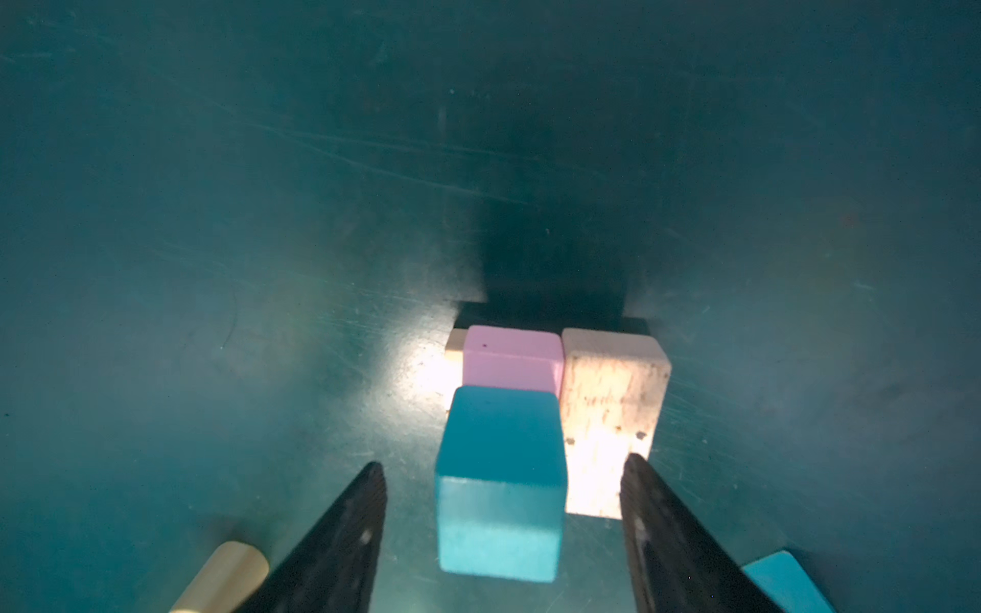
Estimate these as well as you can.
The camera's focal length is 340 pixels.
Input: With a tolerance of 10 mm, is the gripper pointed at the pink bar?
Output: No
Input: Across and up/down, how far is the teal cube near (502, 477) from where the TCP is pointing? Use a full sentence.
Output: For the TCP to aim directly at the teal cube near (502, 477), the required in-plane correction is 3 mm to the right and 19 mm up.
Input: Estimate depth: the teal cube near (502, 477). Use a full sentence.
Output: The teal cube near (502, 477) lies at roughly 74 mm from the camera.
